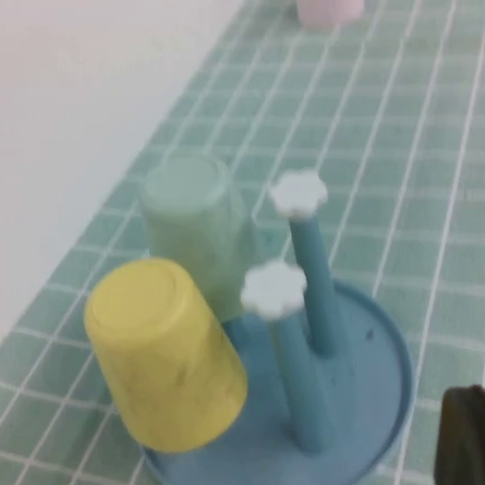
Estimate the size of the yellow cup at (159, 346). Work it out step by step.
Real size ≈ 10.3 cm
Edges: (119, 267), (207, 442)
Size in the image = √((207 − 119)² + (442 − 267)²) = 196 px
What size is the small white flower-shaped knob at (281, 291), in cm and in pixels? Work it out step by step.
Real size ≈ 2.9 cm
Edges: (242, 291), (303, 291)
Size in the image = 303 − 242 = 61 px
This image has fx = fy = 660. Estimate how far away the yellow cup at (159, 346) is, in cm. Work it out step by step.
Distance from the camera = focal length × real size / size in the image = 660 × 10.3 / 196 = 34.7 cm
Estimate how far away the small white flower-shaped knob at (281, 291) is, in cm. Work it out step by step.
Distance from the camera = focal length × real size / size in the image = 660 × 2.9 / 61 = 31.4 cm
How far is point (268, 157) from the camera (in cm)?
59.3
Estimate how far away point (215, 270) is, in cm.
39.1
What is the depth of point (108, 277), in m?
0.334
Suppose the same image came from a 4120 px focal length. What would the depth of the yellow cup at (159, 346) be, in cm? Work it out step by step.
Distance from the camera = focal length × real size / size in the image = 4120 × 10.3 / 196 = 216.5 cm
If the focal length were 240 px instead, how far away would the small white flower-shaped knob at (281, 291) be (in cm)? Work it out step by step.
Distance from the camera = focal length × real size / size in the image = 240 × 2.9 / 61 = 11.4 cm
